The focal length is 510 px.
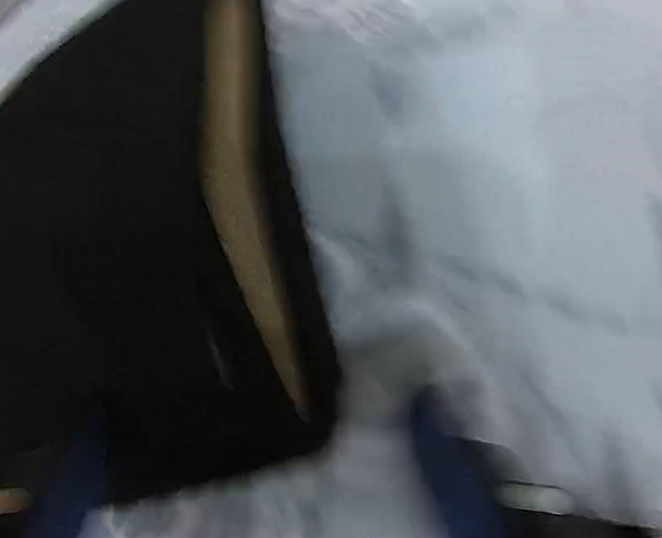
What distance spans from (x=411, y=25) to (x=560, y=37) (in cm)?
5.4

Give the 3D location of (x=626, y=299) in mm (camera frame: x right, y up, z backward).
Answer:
(68, -7, -103)

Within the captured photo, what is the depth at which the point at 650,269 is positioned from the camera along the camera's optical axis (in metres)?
0.10

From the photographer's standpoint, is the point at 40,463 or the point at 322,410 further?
the point at 322,410

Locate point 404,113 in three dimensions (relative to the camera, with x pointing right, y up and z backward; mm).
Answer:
(23, 47, -152)

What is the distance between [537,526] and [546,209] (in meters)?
0.08

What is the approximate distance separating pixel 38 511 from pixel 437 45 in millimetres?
171

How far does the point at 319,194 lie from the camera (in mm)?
153

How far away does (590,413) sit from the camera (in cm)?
9.7

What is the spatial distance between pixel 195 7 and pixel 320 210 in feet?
0.23

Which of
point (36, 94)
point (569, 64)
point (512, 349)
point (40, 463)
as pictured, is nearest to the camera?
point (40, 463)

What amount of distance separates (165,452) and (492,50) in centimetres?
15.0

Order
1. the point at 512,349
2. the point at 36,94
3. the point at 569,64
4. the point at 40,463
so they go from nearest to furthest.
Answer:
the point at 40,463, the point at 512,349, the point at 569,64, the point at 36,94

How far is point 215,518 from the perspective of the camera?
0.402 feet

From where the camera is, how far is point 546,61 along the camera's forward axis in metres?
0.14

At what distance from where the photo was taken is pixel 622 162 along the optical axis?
115 millimetres

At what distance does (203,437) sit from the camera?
0.379 feet

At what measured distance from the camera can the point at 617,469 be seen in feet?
0.29

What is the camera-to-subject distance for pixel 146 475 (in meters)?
0.12

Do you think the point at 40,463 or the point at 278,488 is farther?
the point at 278,488

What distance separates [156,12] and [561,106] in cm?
12.2

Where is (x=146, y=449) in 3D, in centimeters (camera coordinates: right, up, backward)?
(-4.5, -4.6, -11.8)

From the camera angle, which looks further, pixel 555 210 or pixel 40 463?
pixel 555 210
